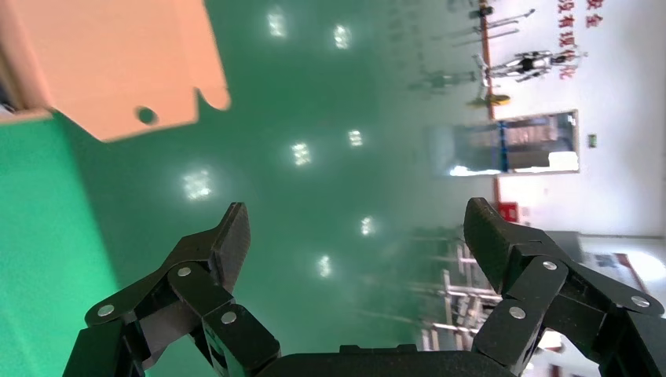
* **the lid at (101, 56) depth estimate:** 39.8 centimeters
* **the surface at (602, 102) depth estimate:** 352.1 centimeters
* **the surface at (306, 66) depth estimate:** 85.7 centimeters
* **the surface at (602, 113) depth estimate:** 353.5 centimeters
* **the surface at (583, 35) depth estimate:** 349.4 centimeters
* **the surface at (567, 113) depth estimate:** 361.3 centimeters
